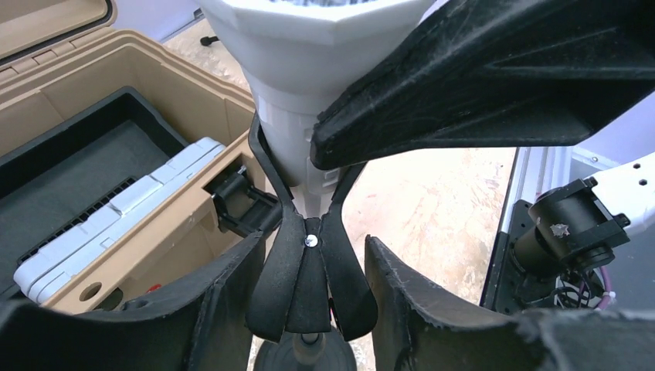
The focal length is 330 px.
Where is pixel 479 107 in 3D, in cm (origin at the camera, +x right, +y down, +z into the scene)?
(3.4, -1.9, 7.8)

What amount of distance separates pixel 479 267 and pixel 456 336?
45.8 centimetres

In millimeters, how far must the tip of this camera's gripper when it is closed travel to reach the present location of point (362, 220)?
332

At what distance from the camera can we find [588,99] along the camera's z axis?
83mm

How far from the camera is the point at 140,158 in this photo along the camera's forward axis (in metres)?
0.417

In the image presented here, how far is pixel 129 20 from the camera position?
2.002 feet

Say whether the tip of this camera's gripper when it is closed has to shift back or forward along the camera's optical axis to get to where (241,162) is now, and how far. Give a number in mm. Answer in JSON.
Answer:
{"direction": "forward", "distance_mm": 160}

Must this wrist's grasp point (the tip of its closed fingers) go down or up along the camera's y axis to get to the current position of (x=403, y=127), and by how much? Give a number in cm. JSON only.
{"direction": "up", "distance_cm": 3.8}

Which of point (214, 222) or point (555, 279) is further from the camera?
point (555, 279)

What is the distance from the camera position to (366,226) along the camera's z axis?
470mm

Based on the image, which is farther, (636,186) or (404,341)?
(636,186)

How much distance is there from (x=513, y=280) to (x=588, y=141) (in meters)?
0.349

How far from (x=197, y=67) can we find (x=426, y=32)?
354mm

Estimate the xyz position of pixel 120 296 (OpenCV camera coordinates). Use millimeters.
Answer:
(-169, 86, 262)

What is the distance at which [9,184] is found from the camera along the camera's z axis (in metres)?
0.338

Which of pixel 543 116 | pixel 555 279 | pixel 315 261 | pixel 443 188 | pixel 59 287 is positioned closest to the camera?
pixel 543 116

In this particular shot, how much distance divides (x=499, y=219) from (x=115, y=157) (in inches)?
21.19

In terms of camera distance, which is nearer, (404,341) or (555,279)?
(404,341)

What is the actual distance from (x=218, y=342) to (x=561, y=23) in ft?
0.337

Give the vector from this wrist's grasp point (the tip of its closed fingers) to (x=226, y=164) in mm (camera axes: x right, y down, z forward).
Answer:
(-84, -45, 141)

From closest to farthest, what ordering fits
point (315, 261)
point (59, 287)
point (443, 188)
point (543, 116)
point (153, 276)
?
point (543, 116), point (315, 261), point (59, 287), point (153, 276), point (443, 188)

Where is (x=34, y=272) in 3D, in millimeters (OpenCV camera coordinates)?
(-214, 60, 235)

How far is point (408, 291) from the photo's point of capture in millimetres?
85

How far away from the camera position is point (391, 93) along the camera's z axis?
63mm

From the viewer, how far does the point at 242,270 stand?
0.349 feet

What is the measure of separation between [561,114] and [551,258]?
0.374m

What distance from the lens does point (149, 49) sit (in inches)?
14.89
